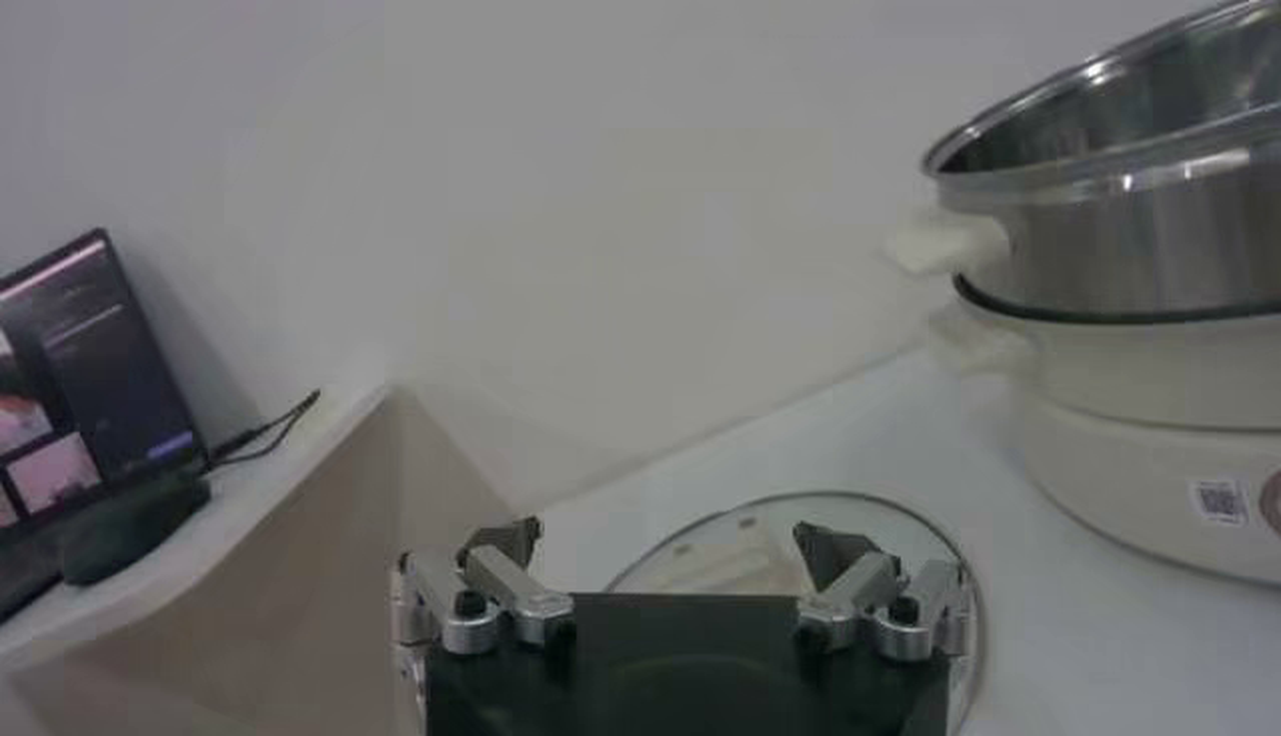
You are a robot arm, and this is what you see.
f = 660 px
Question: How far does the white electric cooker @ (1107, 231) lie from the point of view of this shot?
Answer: 260 millimeters.

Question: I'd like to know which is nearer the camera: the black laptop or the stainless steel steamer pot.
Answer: The stainless steel steamer pot.

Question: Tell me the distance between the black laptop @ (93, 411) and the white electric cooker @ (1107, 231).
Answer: 835 millimeters.

